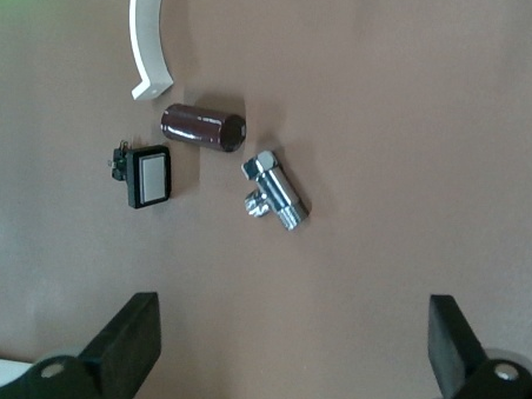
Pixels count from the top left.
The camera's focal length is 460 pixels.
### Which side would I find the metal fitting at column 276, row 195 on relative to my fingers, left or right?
Left.

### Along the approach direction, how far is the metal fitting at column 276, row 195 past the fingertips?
Around 16.4 cm.

